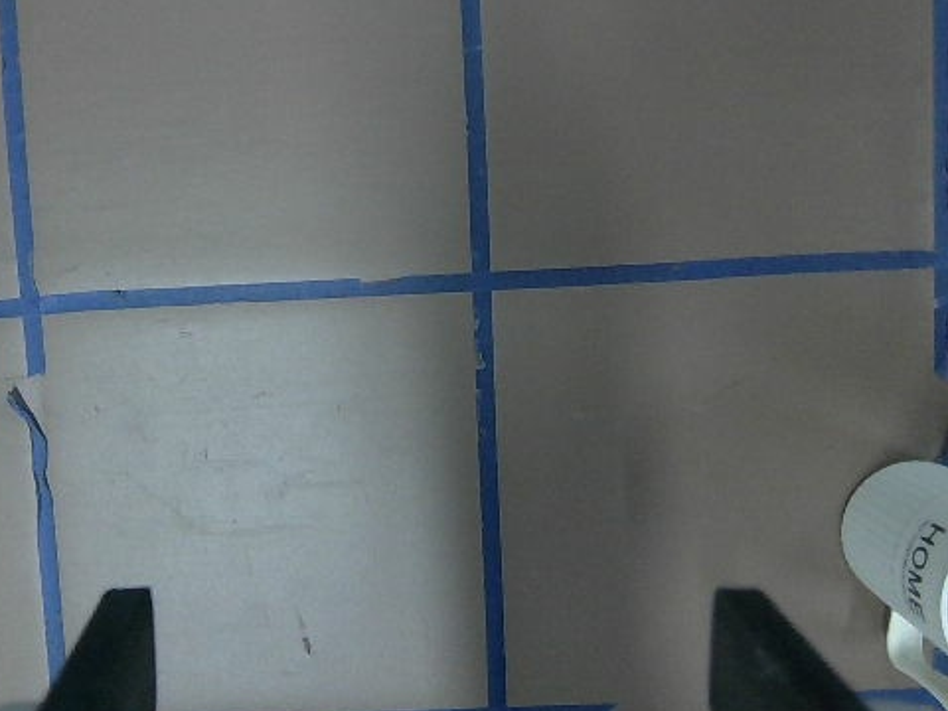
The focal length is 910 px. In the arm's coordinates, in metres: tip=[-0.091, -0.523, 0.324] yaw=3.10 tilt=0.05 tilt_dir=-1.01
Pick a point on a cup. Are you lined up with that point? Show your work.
Cup: pixel (913, 516)
Spot straight below the gripper: (395, 348)
Error right in the image ≈ 0.249 m
Error up in the image ≈ -0.078 m
Image right, in the arm's axes = (cos(yaw), sin(yaw)) = (cos(3.10), sin(3.10)) = (-0.999, 0.042)
Image up, in the arm's axes = (-sin(yaw), cos(yaw)) = (-0.042, -0.999)
Move = error right · image right + error up · image up = 0.249 · (-0.999, 0.042) + (-0.078) · (-0.042, -0.999) = (-0.245, 0.088) m
Target = tip + move = (-0.091, -0.523) + (-0.245, 0.088) = (-0.336, -0.435) m
Distance to move = √((-0.245)² + 0.088²) = 0.260 m
Lined up (within 0.02 m)? 0.260 ≥ 0.02, so no
